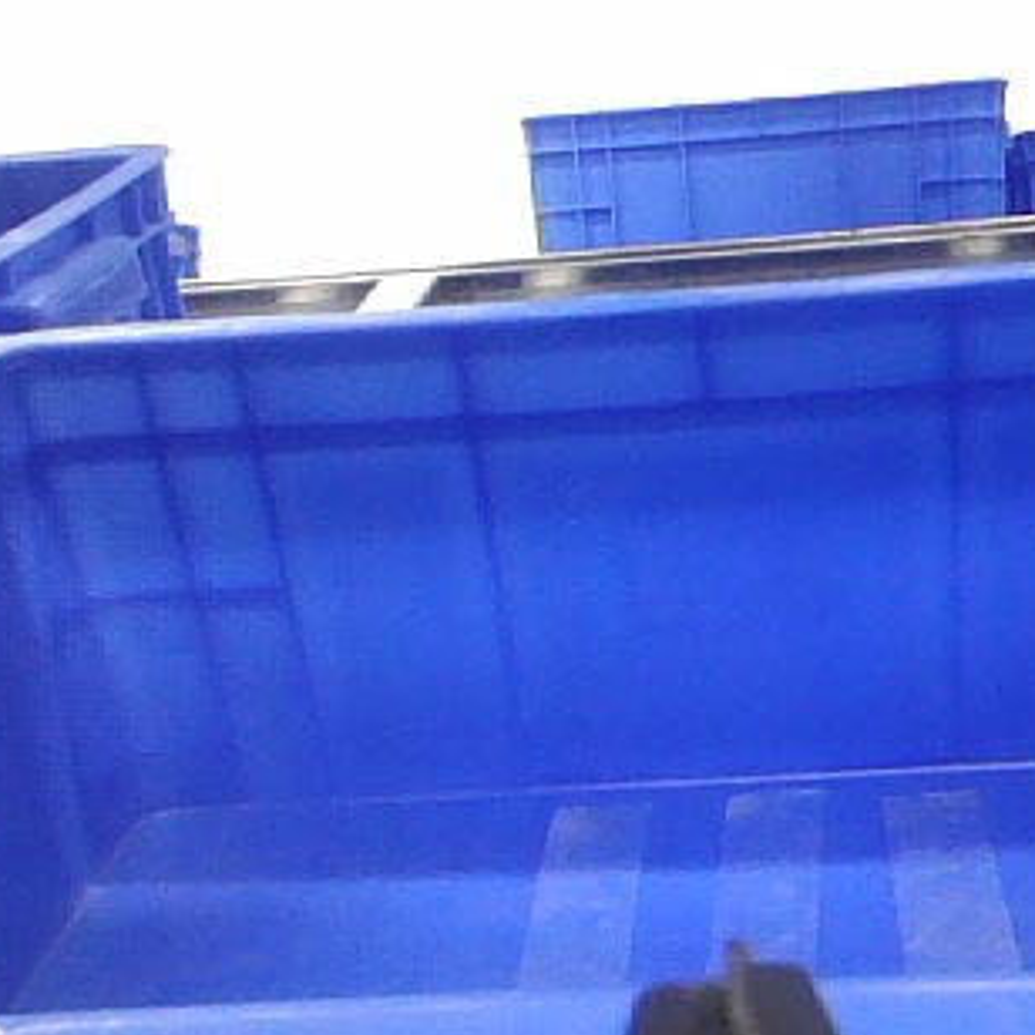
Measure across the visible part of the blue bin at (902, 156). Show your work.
True size ≈ 42.9 cm
Opposite edges: (534, 187), (1006, 147)
Size in the image = √((1006 - 534)² + (187 - 147)²) = 474 px
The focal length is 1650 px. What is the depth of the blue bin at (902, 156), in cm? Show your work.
Distance = focal length · true size / size in the image = 1650 · 42.9 / 474 = 149.3 cm
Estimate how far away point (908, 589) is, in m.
0.501
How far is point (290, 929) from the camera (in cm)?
48.5
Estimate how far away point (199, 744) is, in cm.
53.3
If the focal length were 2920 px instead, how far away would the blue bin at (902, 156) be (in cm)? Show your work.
Distance = focal length · true size / size in the image = 2920 · 42.9 / 474 = 264.3 cm
